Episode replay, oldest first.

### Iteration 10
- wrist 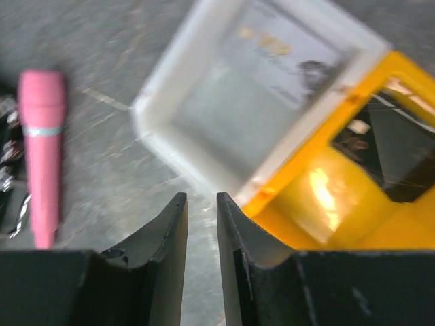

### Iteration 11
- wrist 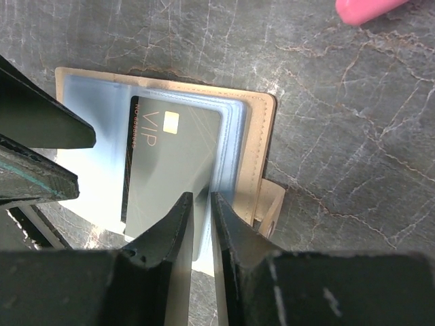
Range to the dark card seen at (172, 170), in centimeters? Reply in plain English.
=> The dark card seen at (172, 170) sits 16.4 centimetres from the camera.
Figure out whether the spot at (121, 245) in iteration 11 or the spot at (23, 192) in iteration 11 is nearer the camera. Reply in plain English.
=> Of the spot at (23, 192) in iteration 11 and the spot at (121, 245) in iteration 11, the lower depth value goes to the spot at (23, 192) in iteration 11.
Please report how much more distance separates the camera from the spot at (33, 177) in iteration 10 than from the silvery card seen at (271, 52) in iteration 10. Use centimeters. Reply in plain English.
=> The spot at (33, 177) in iteration 10 is more remote from the camera than the silvery card seen at (271, 52) in iteration 10 by 9.1 centimetres.
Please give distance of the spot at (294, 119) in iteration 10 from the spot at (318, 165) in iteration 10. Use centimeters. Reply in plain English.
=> Straight-line distance, the spot at (294, 119) in iteration 10 to the spot at (318, 165) in iteration 10: 4.9 centimetres.
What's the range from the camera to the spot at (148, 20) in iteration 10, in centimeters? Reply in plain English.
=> The depth of the spot at (148, 20) in iteration 10 is 29.6 centimetres.
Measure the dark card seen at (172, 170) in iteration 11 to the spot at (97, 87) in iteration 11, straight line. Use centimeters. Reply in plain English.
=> A straight line from the dark card seen at (172, 170) in iteration 11 to the spot at (97, 87) in iteration 11 would be 7.6 centimetres long.
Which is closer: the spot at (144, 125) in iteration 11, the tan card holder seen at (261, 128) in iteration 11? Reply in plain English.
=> The spot at (144, 125) in iteration 11 and the tan card holder seen at (261, 128) in iteration 11 differ in depth, and the closer of them is the tan card holder seen at (261, 128) in iteration 11.
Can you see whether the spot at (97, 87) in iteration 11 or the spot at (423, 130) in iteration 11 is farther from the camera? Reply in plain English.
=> Between the spot at (97, 87) in iteration 11 and the spot at (423, 130) in iteration 11, the one lying at greater depth is the spot at (97, 87) in iteration 11.
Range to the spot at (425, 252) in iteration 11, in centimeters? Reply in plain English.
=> Along the camera's viewing axis, the spot at (425, 252) in iteration 11 is 12.1 centimetres out.
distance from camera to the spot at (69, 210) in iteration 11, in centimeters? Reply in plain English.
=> The camera sees the spot at (69, 210) in iteration 11 at a depth of 22.6 centimetres.
